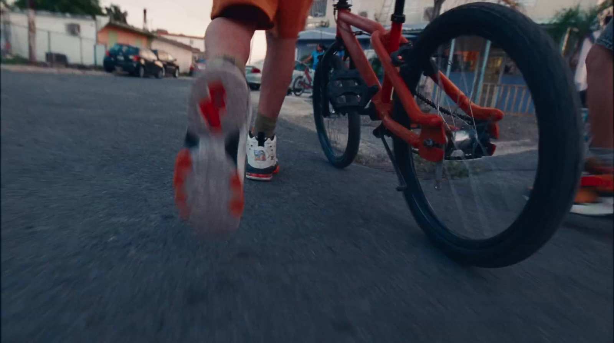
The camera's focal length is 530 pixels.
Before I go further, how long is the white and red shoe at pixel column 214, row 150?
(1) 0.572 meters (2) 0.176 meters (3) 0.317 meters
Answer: (3)
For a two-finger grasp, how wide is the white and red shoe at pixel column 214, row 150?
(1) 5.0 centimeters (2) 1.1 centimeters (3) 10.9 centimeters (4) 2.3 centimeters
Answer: (3)
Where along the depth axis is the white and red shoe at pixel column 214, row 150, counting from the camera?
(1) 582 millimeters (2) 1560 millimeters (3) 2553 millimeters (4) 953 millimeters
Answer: (4)
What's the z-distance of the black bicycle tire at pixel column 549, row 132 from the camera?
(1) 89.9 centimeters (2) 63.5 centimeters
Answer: (1)
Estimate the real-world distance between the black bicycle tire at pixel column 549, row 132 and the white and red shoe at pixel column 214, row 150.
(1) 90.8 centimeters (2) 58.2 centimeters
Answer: (2)
